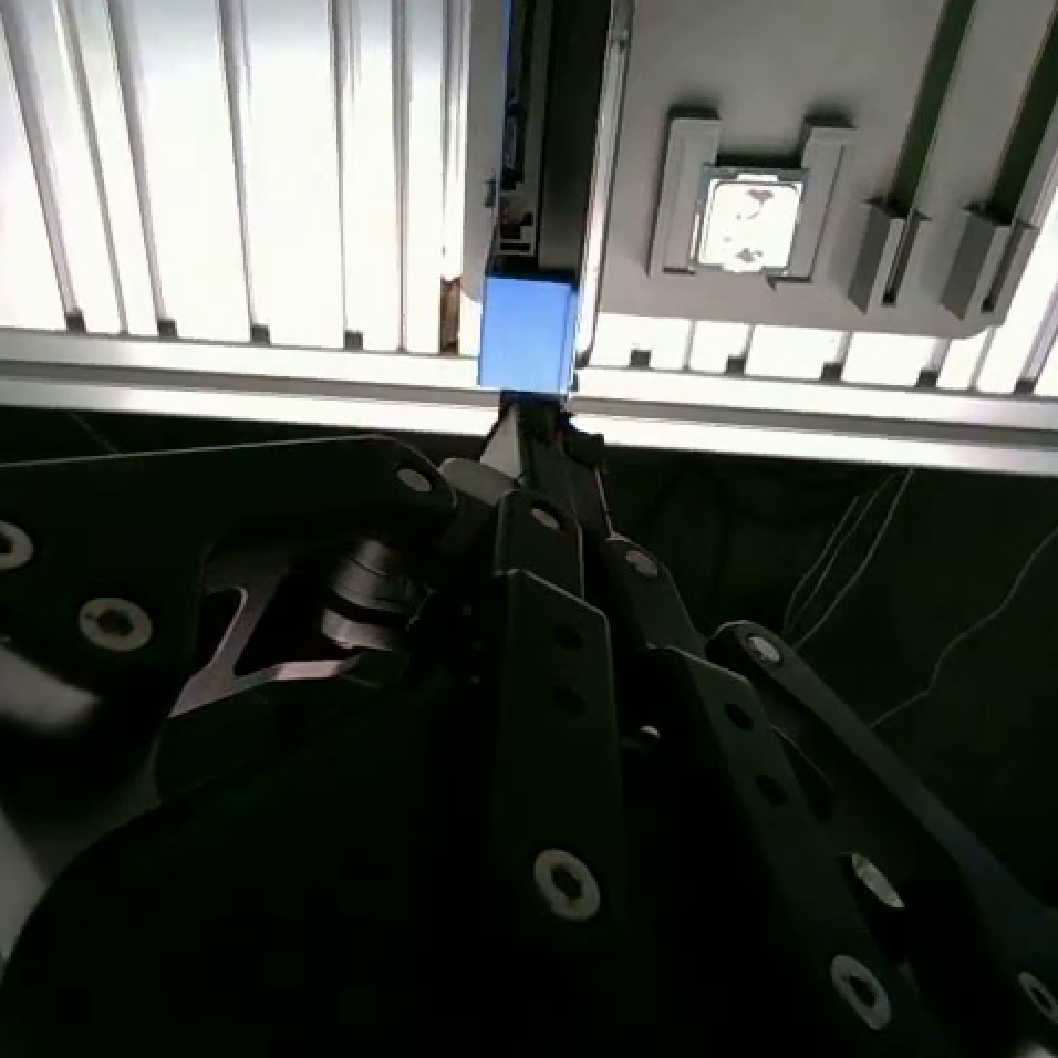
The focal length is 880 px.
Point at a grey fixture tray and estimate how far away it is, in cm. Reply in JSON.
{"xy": [749, 63], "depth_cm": 29.4}
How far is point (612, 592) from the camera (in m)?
0.123
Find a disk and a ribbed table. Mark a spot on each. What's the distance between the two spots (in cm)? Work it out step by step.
Disk: pixel (527, 330), depth: about 19.5 cm
Ribbed table: pixel (102, 171), depth: about 33.5 cm
Offset across the image: about 18.1 cm
Depth offset = 33.5 - 19.5 = 14.0 cm
Straight-line distance = sqrt(offset across the image^2 + depth offset^2) = sqrt(18.1^2 + 14.0^2) = 22.9 cm
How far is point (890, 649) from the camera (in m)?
1.502
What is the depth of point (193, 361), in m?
0.376
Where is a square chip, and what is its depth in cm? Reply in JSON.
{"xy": [749, 224], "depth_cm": 31.2}
